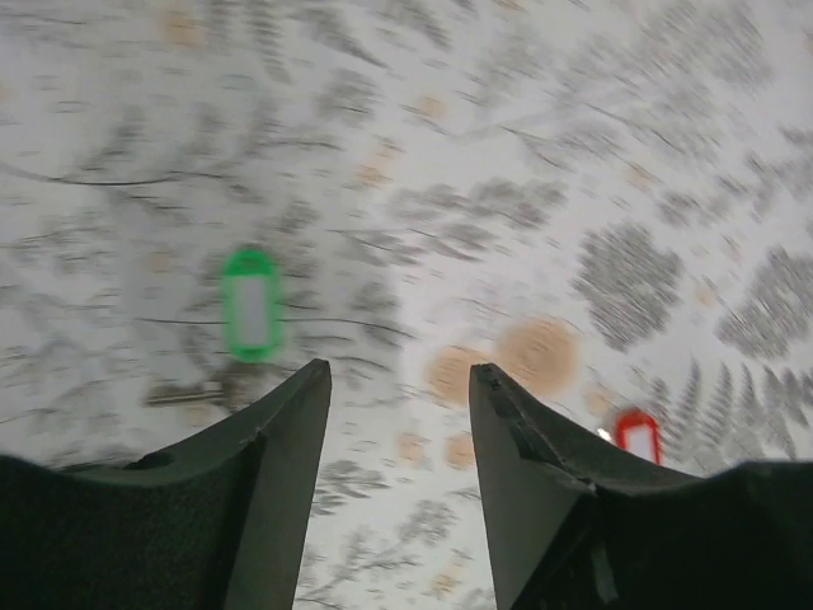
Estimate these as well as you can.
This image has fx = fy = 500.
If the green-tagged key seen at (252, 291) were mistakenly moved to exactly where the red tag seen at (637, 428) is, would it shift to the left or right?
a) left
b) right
b
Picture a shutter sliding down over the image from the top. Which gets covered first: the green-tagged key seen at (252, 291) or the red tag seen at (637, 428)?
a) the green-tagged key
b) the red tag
a
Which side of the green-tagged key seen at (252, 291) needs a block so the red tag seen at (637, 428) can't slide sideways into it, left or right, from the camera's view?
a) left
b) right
b
